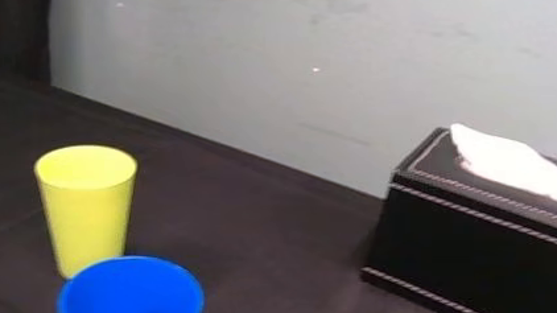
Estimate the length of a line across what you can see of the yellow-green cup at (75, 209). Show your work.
Actual size ≈ 6.0 cm
Edges: (44, 217), (132, 197)
Apparent size = √((132 - 44)² + (217 - 197)²) = 90 px
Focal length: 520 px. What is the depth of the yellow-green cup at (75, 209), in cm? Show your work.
Depth = focal length · actual size / apparent size = 520 · 6.0 / 90 = 34.7 cm
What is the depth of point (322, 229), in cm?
46.6
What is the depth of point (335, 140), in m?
0.81
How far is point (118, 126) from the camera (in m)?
0.62
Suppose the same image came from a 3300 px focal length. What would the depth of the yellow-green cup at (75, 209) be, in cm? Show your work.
Depth = focal length · actual size / apparent size = 3300 · 6.0 / 90 = 220.0 cm
